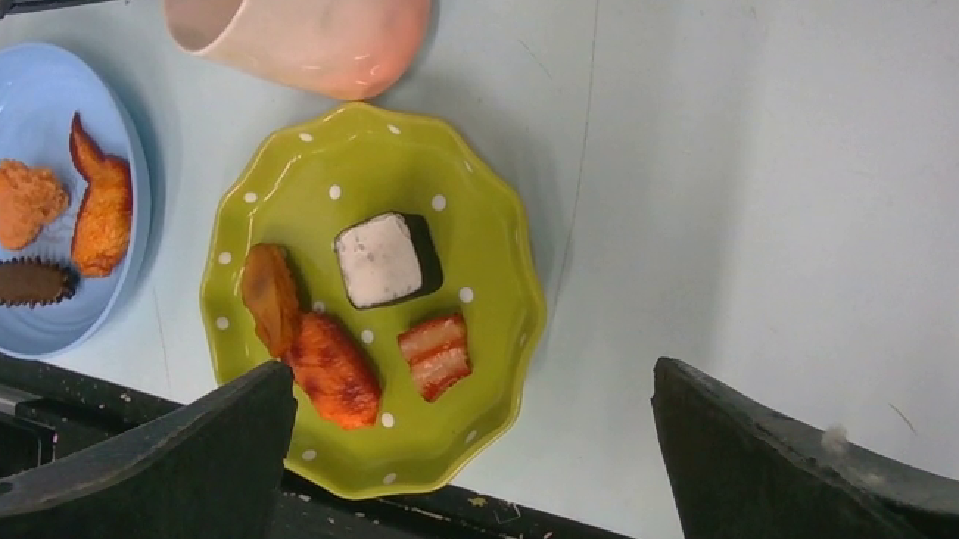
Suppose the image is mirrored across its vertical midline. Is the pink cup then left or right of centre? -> right
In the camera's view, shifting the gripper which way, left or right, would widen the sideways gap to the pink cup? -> right
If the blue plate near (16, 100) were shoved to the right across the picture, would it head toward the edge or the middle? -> the middle
